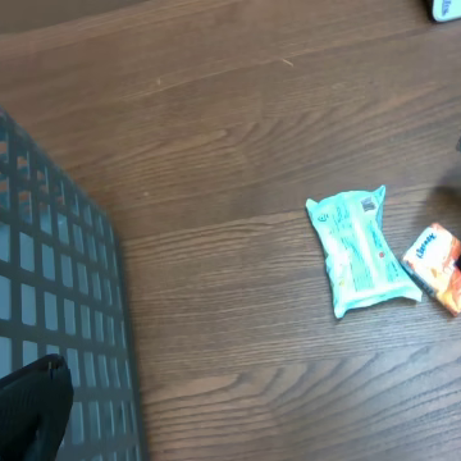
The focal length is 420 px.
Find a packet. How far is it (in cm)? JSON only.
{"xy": [369, 279], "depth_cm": 39.1}
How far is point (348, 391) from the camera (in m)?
0.39
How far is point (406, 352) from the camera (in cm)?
39.0
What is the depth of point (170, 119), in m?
0.53
